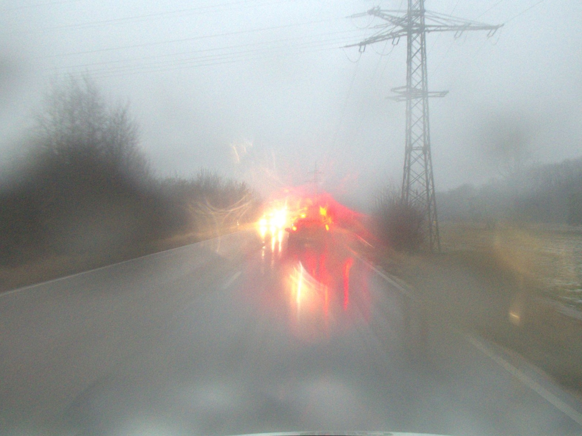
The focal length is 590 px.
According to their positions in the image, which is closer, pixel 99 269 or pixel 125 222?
pixel 99 269

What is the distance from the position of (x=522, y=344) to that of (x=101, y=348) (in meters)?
5.03

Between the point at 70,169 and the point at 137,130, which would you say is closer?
the point at 70,169

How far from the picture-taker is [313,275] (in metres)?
19.6

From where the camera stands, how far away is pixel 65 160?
2626 cm

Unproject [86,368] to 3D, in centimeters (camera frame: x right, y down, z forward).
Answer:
(-206, 145, 603)

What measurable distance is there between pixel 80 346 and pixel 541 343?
217 inches

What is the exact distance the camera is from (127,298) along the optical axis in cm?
1088

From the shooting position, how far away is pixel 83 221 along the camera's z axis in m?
26.7

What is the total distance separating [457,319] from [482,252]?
1158 mm

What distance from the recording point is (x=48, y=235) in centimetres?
2334

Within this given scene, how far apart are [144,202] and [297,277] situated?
68.8ft

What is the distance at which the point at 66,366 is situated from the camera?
6172mm

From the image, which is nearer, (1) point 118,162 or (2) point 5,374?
(2) point 5,374

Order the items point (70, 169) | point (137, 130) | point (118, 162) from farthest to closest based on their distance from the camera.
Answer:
point (137, 130)
point (118, 162)
point (70, 169)

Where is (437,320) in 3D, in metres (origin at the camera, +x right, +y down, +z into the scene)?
(2.29, 1.52, 9.10)

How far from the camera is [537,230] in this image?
27.1 ft

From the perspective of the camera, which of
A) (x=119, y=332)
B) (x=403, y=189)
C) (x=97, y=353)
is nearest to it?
(x=97, y=353)

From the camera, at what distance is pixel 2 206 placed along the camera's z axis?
20103 millimetres

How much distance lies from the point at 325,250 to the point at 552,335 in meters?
12.1

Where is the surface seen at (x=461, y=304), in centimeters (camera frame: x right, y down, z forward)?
(277, 134, 946)

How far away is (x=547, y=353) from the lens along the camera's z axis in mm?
6681

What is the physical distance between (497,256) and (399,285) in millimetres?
5095
